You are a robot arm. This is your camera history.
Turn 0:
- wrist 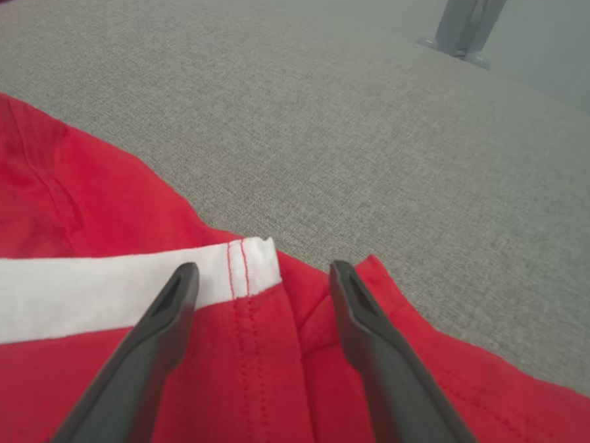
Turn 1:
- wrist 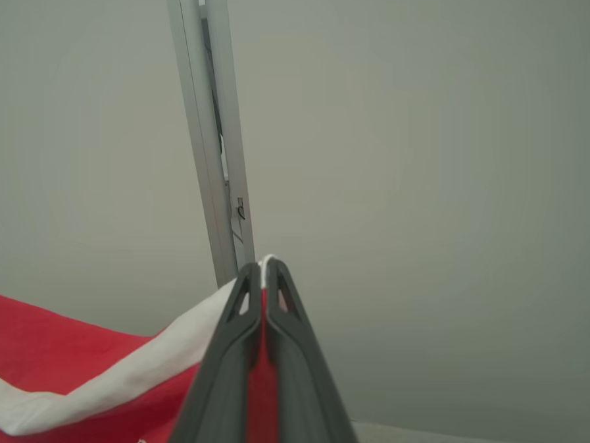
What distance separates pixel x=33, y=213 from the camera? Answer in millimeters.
Pixel x=33, y=213 lies at roughly 621 millimetres from the camera.
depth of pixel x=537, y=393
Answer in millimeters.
In camera coordinates, pixel x=537, y=393 has a depth of 475 millimetres.
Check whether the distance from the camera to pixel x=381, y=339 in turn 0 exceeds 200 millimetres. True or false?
False
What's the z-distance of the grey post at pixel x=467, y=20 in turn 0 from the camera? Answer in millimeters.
The grey post at pixel x=467, y=20 in turn 0 appears at a camera distance of 499 millimetres.
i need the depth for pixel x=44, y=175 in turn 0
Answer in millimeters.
Seen from the camera, pixel x=44, y=175 in turn 0 lies at a depth of 137 millimetres.
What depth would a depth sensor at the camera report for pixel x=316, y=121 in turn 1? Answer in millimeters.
Pixel x=316, y=121 in turn 1 sits 435 millimetres from the camera.
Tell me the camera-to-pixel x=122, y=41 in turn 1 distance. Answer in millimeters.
The z-distance from the camera to pixel x=122, y=41 in turn 1 is 455 millimetres.
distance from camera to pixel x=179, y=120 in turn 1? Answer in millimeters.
Measured from the camera, pixel x=179, y=120 in turn 1 is 474 millimetres away.
